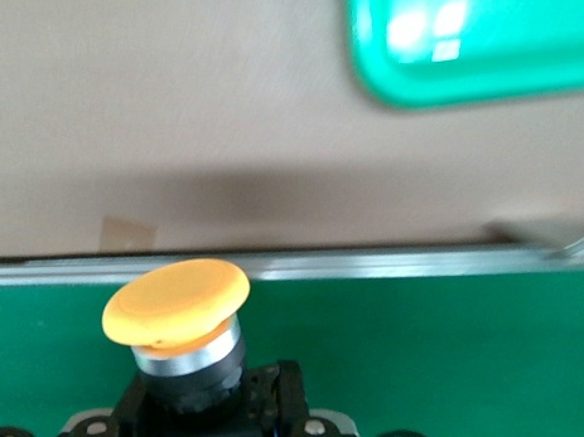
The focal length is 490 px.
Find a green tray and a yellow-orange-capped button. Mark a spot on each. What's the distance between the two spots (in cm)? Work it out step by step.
Green tray: pixel (476, 4), depth ≈ 22.6 cm
Yellow-orange-capped button: pixel (177, 302), depth ≈ 12.3 cm
Difference across the image ≈ 17.2 cm
Depth difference = 22.6 - 12.3 = 10.3 cm
Straight-line distance = √(difference across the image² + depth difference²) = √(17.2² + 10.3²) = 20.0 cm
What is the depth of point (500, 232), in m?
0.248
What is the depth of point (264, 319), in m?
0.190
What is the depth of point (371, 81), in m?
0.215
